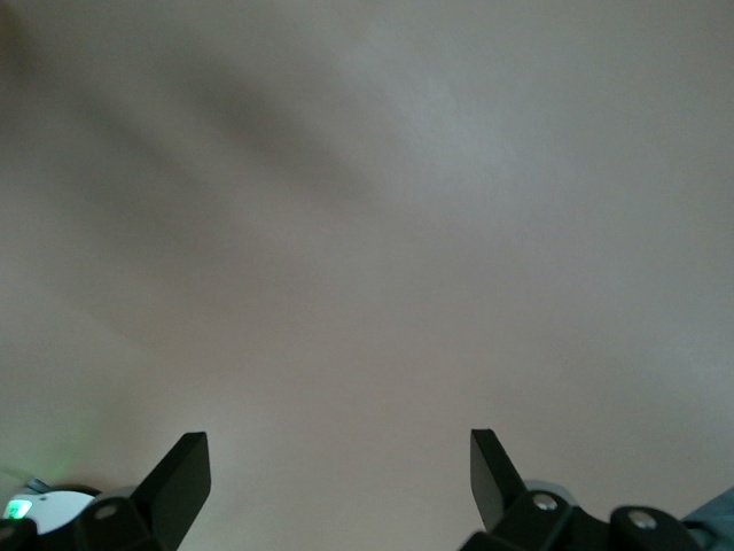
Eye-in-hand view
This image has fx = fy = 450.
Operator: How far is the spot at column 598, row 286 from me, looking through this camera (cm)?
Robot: 49.4 cm
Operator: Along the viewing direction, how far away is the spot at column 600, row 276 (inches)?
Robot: 19.3 in
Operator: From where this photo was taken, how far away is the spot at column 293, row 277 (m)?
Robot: 0.489 m
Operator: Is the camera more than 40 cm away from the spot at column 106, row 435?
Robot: yep
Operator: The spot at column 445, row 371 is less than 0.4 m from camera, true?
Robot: nope
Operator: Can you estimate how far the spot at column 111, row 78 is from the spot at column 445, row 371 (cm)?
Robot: 46.6 cm
